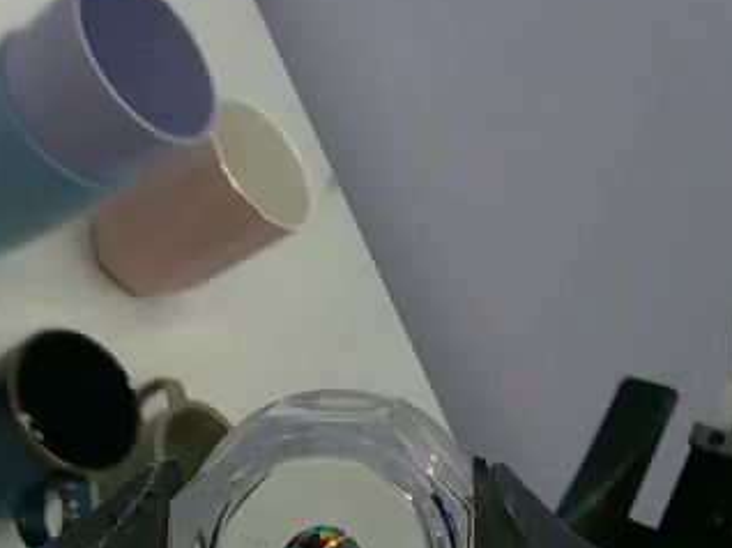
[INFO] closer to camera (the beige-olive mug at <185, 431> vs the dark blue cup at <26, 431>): the dark blue cup
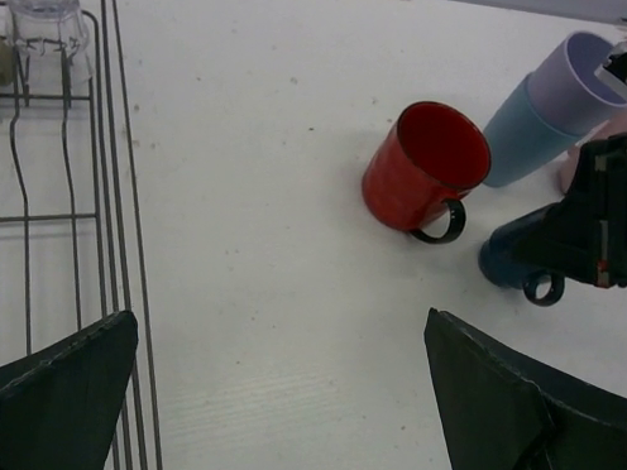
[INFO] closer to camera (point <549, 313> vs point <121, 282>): point <121, 282>
